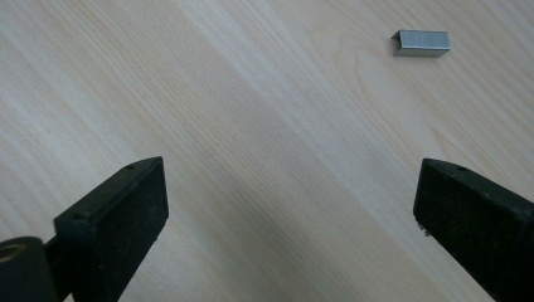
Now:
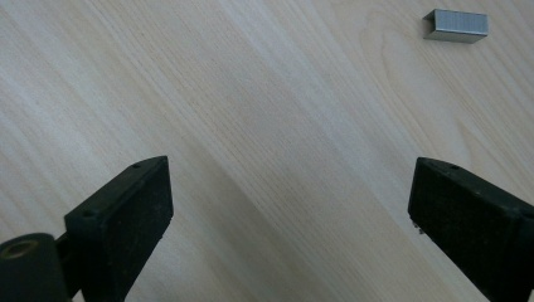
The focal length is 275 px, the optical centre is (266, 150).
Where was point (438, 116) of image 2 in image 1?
[413, 124]
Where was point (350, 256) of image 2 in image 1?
[339, 259]
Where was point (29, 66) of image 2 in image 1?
[42, 100]
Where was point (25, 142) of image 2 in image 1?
[38, 167]
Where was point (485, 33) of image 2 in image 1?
[448, 48]
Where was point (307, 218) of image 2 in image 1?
[296, 225]
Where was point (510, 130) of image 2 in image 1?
[483, 133]
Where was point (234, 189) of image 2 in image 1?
[226, 200]
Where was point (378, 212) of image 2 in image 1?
[363, 216]
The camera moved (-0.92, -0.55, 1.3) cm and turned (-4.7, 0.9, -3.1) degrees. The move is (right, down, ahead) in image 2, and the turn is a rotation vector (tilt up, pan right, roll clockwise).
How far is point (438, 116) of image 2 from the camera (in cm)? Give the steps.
Match in image 1: (413, 124)
Lens distortion: small
Without the rotation = (413, 124) rotated by (4.7, -0.9, 3.1) degrees = (411, 109)
Disparity in x = 411 - 438 = -27 px
Pixels from centre = 411 - 266 = 145 px
Depth = (focal length * move right - pixels from centre * move ahead) / disparity = (275 * (-0.92) - 145 * 1.3) / (-27) = (-253 - 188.5) / (-27) = -441.5 / (-27) = 16.4 cm
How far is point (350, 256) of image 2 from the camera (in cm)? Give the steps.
Match in image 1: (339, 259)
Lens distortion: small
Without the rotation = (339, 259) rotated by (4.7, -0.9, 3.1) degrees = (327, 237)
Disparity in x = 327 - 350 = -23 px
Pixels from centre = 327 - 266 = 61 px
Depth = (focal length * move right - pixels from centre * move ahead) / disparity = (275 * (-0.92) - 61 * 1.3) / (-23) = (-253 - 79.3) / (-23) = -332.3 / (-23) = 14.4 cm
